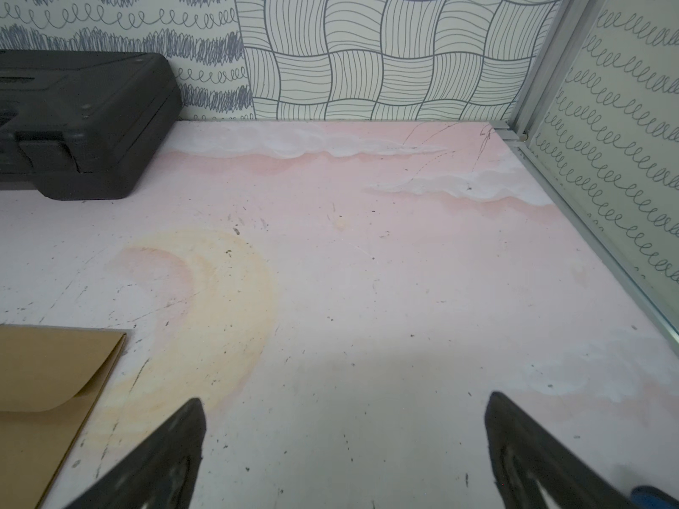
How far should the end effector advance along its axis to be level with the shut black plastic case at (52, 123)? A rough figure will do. Around 17 cm
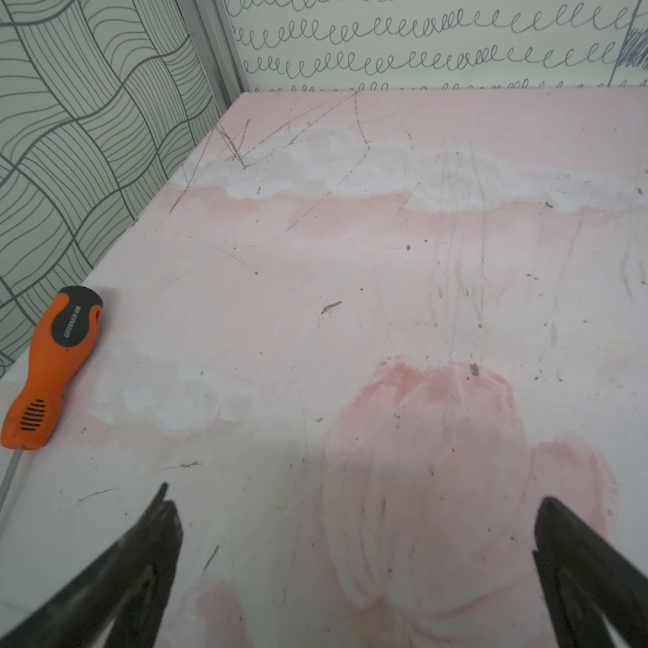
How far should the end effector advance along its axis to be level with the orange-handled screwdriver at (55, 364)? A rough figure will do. Around 9 cm
